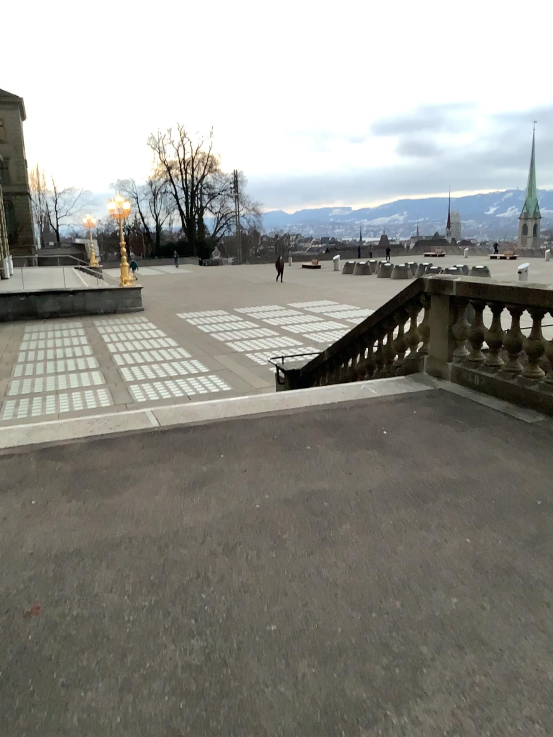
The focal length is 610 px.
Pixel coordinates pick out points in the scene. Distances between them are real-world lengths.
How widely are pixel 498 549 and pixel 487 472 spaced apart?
1.05m

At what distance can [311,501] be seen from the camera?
3.71m

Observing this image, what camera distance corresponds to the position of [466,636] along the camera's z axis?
7.90ft

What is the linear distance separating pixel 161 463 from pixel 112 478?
388 millimetres

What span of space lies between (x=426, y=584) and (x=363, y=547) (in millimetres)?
432

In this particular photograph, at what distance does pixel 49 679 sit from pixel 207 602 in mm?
708

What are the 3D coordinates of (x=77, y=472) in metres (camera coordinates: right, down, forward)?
(-1.38, 0.78, 4.27)

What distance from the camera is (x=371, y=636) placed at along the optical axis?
2.42m

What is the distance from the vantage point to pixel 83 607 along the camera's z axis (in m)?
2.69

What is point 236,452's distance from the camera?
462 centimetres

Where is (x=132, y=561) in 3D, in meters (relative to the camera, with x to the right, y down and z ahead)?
(-0.72, 1.01, 3.07)

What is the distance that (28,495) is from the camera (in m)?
3.90

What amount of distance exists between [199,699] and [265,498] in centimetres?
171

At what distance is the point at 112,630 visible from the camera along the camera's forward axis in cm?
252

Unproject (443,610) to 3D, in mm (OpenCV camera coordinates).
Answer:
(710, 1055, 2580)

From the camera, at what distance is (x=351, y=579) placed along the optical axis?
2.84 meters

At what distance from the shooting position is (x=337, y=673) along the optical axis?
2219 mm
